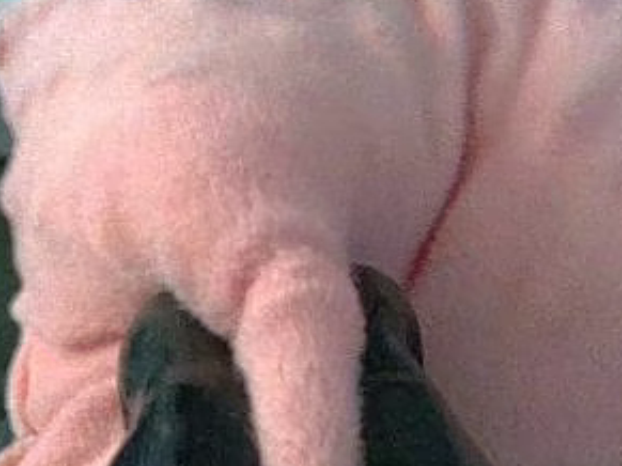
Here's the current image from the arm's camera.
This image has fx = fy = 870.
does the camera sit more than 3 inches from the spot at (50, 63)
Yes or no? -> yes
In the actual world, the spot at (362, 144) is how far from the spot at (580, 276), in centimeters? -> 3.5 centimeters
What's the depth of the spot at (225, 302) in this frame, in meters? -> 0.077 meters
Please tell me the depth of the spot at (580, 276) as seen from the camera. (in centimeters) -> 11.8 centimeters
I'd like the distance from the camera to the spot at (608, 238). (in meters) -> 0.121 meters
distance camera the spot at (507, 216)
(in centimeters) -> 12.4 centimeters
